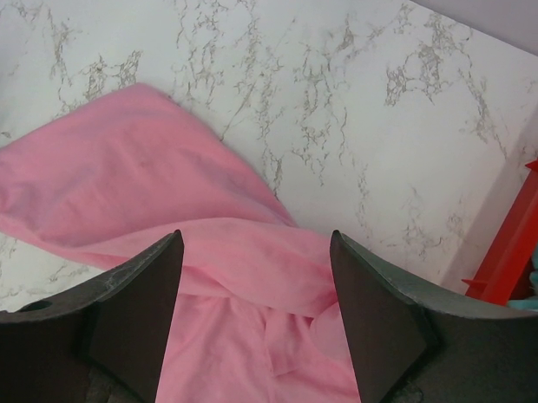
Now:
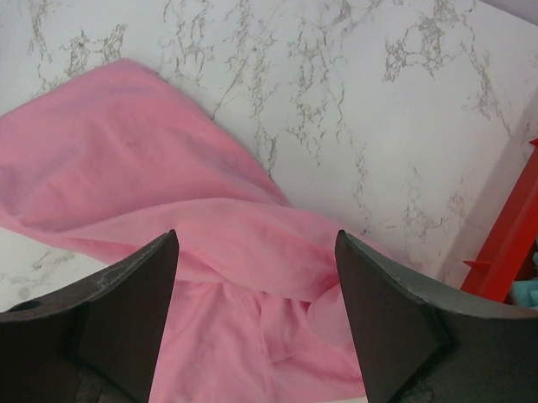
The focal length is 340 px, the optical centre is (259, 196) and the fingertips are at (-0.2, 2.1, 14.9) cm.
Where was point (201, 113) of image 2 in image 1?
[211, 134]
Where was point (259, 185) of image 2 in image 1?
[265, 204]
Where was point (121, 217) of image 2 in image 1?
[134, 234]
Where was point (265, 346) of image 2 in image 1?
[270, 360]
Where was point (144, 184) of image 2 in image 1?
[156, 202]
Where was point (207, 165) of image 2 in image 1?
[216, 185]
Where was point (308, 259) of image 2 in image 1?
[311, 276]
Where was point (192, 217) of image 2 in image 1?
[201, 235]
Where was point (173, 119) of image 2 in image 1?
[185, 140]
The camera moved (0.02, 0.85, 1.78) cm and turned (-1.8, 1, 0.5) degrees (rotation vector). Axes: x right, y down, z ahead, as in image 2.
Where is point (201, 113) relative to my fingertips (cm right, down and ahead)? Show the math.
In image 1: (211, 134)
Lens distortion: small, but the parallax is too slight for a reliable depth
Depth ≈ 36.7 cm
Right of the camera = (x - centre x) · depth / focal length = (201 - 259) · 36.7 / 340 = -6.3 cm
Down from the camera = (y - centre y) · depth / focal length = (113 - 196) · 36.7 / 340 = -9.0 cm
From the fingertips = (right, down, depth) - fingertips = (-6.3, -9.0, 36.7) - (-0.2, 2.1, 14.9) = (-6.1, -11.1, 21.8) cm
Between the fingers? no
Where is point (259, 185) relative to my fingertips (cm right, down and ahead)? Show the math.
In image 1: (265, 204)
Lens distortion: small
Corrected for the turn = (265, 204) rotated by (1.8, -1, -0.5) degrees = (259, 193)
Disparity in y = 193 - 185 = 8 px, too small to triangulate
Depth ≈ 35.5 cm
Right of the camera = (x - centre x) · depth / focal length = (259 - 259) · 35.5 / 340 = 0.0 cm
Down from the camera = (y - centre y) · depth / focal length = (185 - 196) · 35.5 / 340 = -1.1 cm
From the fingertips = (right, down, depth) - fingertips = (0.0, -1.1, 35.5) - (-0.2, 2.1, 14.9) = (0.2, -3.2, 20.6) cm
Between the fingers? no
